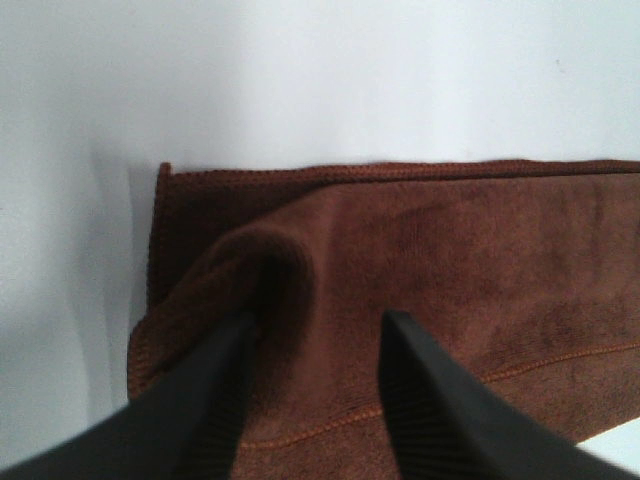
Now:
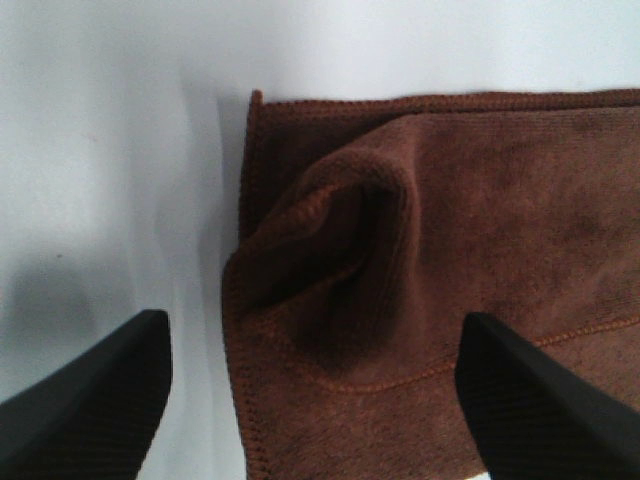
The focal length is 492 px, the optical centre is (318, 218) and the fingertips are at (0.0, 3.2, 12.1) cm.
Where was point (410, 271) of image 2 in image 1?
[310, 334]
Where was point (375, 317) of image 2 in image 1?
[275, 378]
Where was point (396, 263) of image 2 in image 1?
[295, 329]
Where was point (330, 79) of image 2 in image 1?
[241, 149]
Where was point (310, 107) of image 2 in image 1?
[220, 176]
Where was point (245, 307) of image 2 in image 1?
[151, 371]
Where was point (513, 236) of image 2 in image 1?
[416, 295]
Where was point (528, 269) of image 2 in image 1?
[429, 327]
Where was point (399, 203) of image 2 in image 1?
[299, 274]
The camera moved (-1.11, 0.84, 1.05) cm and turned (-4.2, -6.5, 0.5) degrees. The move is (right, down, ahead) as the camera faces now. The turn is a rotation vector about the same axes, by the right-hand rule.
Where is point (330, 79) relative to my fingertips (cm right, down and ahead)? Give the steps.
Same point in image 1: (241, 149)
Lens distortion: small
Corrected for the turn = (241, 149) rotated by (4.2, 6.5, -0.5) degrees = (296, 113)
Disparity in x = 296 - 330 = -34 px
Pixels from centre = 296 - 318 = -22 px
Depth = (focal length × move right - pixels from centre × move ahead) / disparity = (492 × (-1.11) - (-22) × 1.05) / (-34) = (-546.12 - (-23.1)) / (-34) = -523.02 / (-34) = 15.4 cm
Right of the camera = (x - centre x) × depth / focal length = (330 - 318) × 15.4 / 492 = 0.4 cm
Down from the camera = (y - centre y) × depth / focal length = (79 - 218) × 15.4 / 492 = -4.4 cm
Offset = (right, down, depth) - fingertips = (0.4, -4.4, 15.4) - (0.0, 3.2, 12.1) = (0.4, -7.6, 3.3) cm
Between the fingers? no
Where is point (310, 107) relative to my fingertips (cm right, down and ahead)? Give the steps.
Same point in image 1: (220, 176)
Lens distortion: small
Corrected for the turn = (220, 176) rotated by (4.2, 6.5, -0.5) degrees = (276, 141)
Disparity in x = 276 - 310 = -34 px
Pixels from centre = 276 - 318 = -42 px
Depth = (focal length × move right - pixels from centre × move ahead) / disparity = (492 × (-1.11) - (-42) × 1.05) / (-34) = (-546.12 - (-44.1)) / (-34) = -502.02 / (-34) = 14.8 cm
Right of the camera = (x - centre x) × depth / focal length = (310 - 318) × 14.8 / 492 = -0.2 cm
Down from the camera = (y - centre y) × depth / focal length = (107 - 218) × 14.8 / 492 = -3.3 cm
Offset = (right, down, depth) - fingertips = (-0.2, -3.3, 14.8) - (0.0, 3.2, 12.1) = (-0.2, -6.5, 2.7) cm
Between the fingers? no
